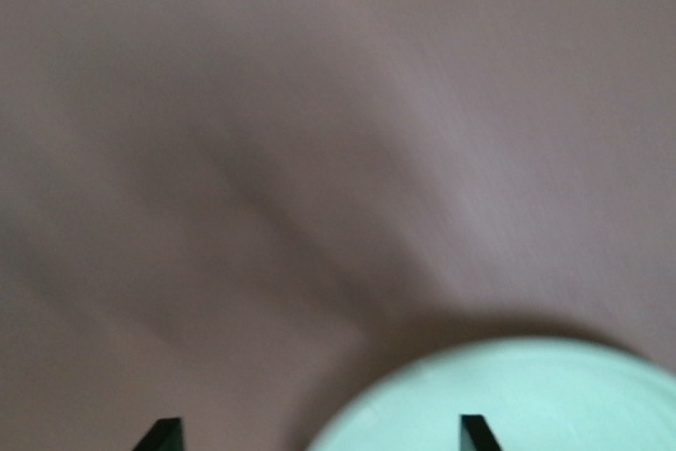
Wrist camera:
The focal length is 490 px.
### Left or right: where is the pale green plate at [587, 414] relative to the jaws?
My answer: right.

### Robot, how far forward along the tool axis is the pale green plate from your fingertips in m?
Something like 0.036 metres.

